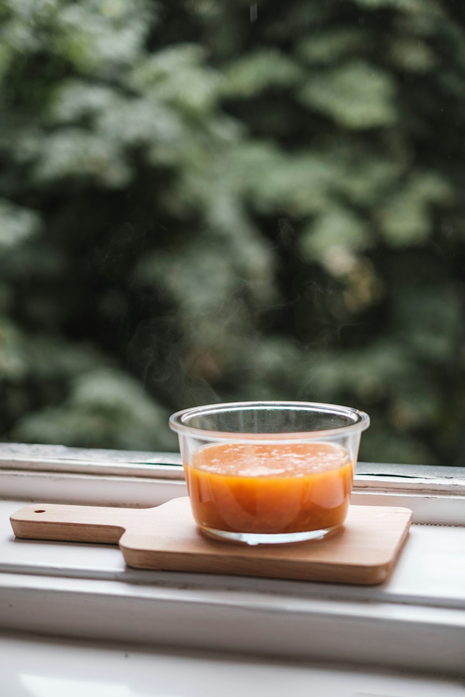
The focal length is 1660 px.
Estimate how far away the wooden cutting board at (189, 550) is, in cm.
109.4
